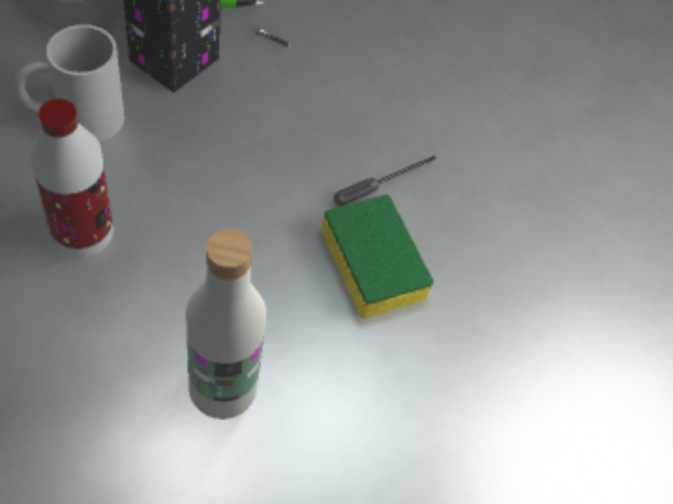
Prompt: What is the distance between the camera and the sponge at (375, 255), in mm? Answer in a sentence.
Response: The estimated depth of the sponge at (375, 255) from the camera is 826 mm.

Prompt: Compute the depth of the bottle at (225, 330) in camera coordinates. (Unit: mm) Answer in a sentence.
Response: From the lens, the bottle at (225, 330) is about 631 mm away.

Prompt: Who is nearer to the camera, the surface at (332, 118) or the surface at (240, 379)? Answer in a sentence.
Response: Between the surface at (332, 118) and the surface at (240, 379), the lens is nearest to the surface at (240, 379).

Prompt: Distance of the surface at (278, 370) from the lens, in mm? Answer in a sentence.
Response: Along the camera's viewing axis, the surface at (278, 370) is 790 mm out.

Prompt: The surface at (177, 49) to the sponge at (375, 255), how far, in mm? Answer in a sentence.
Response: Measured point to point, the surface at (177, 49) and the sponge at (375, 255) are 297 mm apart.

